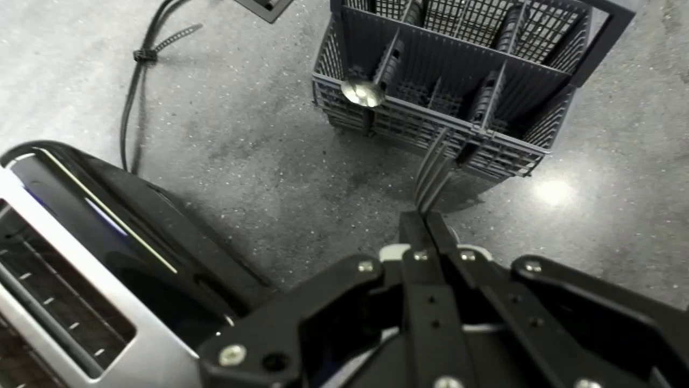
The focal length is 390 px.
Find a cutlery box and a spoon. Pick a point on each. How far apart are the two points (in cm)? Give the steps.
Cutlery box: at (430, 62), depth ≈ 39.3 cm
Spoon: at (363, 93), depth ≈ 31.9 cm
Gap across the image ≈ 8.6 cm
Depth gap = 39.3 - 31.9 = 7.4 cm
Straight-line distance = √(gap across the image² + depth gap²) = √(8.6² + 7.4²) = 11.3 cm
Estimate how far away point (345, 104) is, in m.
0.387
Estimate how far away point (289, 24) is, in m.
0.508
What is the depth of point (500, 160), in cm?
37.0
